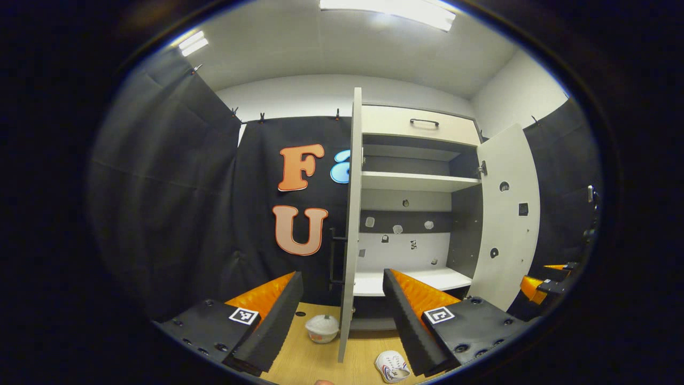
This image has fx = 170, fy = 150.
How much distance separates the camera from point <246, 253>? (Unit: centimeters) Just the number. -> 82.0
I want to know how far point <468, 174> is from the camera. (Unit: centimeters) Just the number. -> 60.1
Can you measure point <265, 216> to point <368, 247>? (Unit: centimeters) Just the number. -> 59.3
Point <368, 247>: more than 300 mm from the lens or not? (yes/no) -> Yes.
